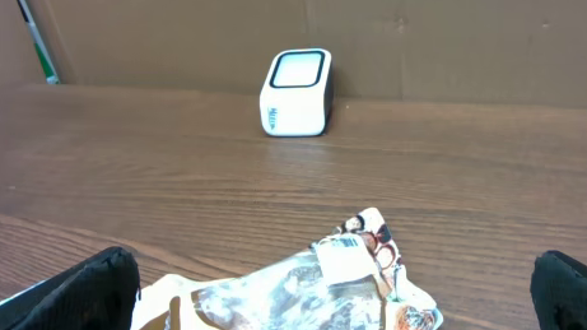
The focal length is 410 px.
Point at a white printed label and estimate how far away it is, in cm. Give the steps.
Location: (345, 259)
Edges: (321, 266), (368, 251)
Size in the image = √((368 − 321)² + (266 − 251)²) = 49 px
Physical size ≈ 3.7 cm
Depth = focal length × physical size ÷ size in the image = 410 × 3.7 ÷ 49 = 31.0 cm
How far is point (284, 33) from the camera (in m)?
0.684
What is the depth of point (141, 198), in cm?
46.8
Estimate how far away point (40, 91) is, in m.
0.895
